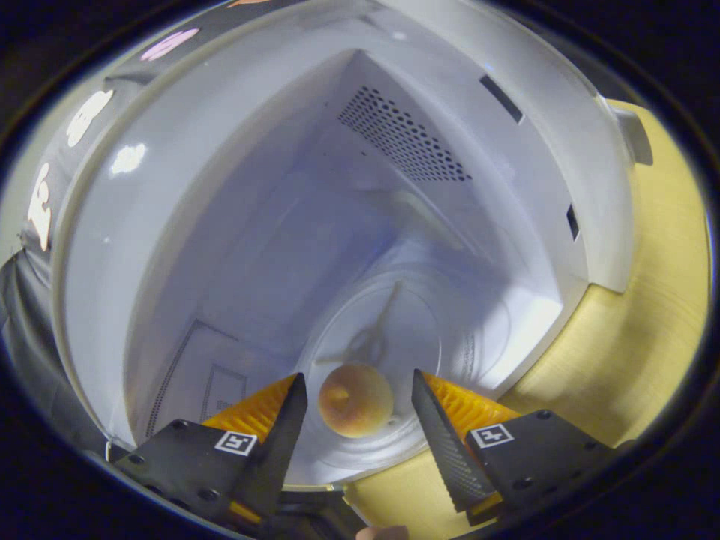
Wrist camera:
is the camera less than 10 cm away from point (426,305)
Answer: no
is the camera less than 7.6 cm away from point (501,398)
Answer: no
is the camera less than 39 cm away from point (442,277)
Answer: yes
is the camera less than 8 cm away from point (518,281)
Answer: no
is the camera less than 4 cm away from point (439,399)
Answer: no
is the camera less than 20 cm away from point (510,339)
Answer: yes
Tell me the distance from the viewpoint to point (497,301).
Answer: about 15.0 cm
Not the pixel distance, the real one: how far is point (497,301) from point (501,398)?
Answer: about 8.9 cm
